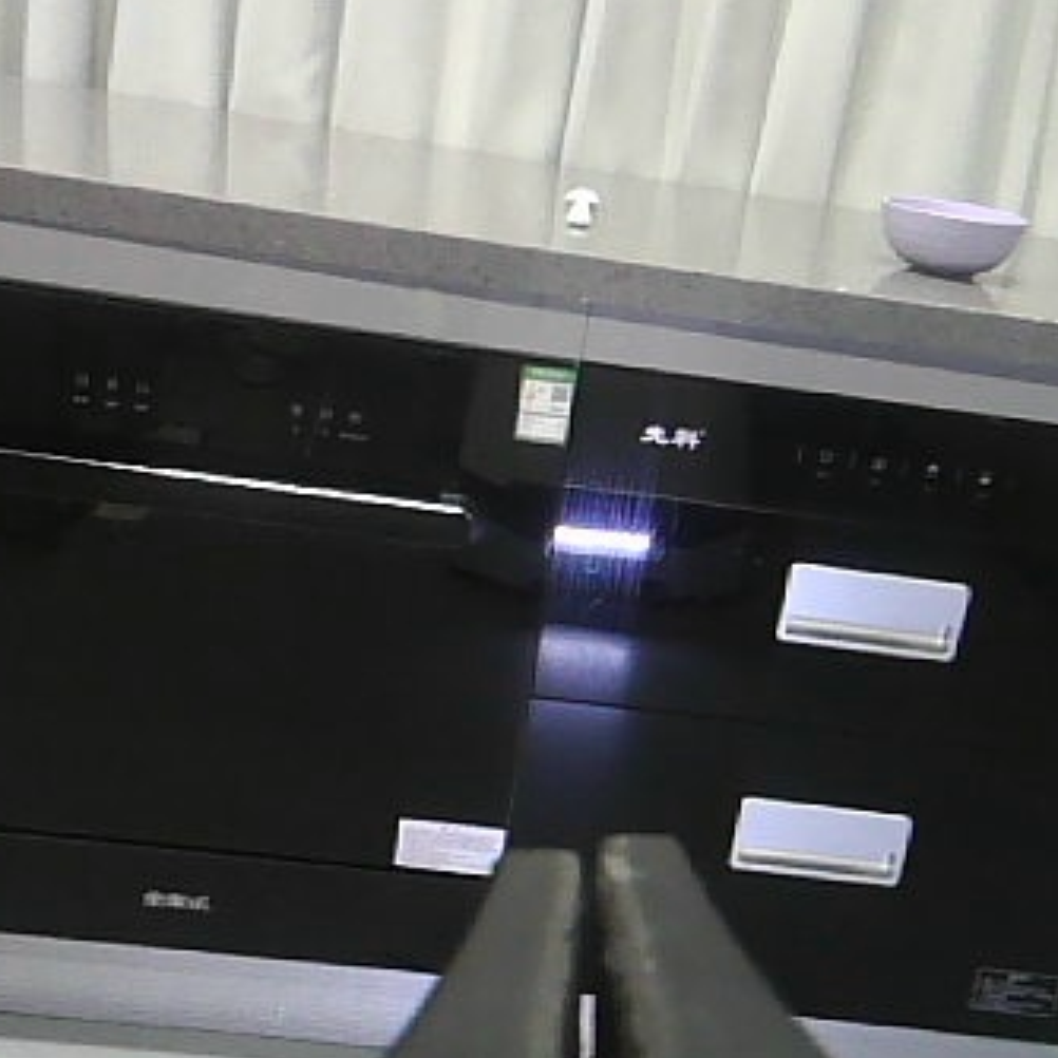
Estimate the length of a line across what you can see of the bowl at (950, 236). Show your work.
Real size ≈ 11.3 cm
Edge pixels: (884, 226), (1012, 247)
Size in pixels = √((1012 − 884)² + (247 − 226)²) = 130 px
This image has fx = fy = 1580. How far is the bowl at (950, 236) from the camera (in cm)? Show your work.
Distance from the camera = focal length × real size / size in pixels = 1580 × 11.3 / 130 = 137.3 cm
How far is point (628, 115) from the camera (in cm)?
184.8
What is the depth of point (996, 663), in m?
1.418
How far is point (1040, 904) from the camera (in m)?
1.510
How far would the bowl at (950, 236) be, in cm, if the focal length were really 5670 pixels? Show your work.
Distance from the camera = focal length × real size / size in pixels = 5670 × 11.3 / 130 = 492.9 cm
